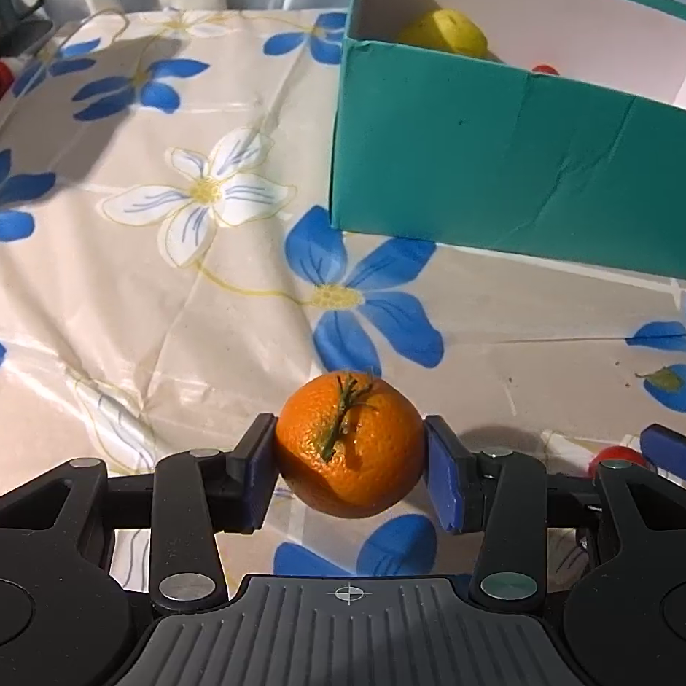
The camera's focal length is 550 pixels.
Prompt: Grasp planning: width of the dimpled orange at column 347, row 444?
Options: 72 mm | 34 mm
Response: 34 mm

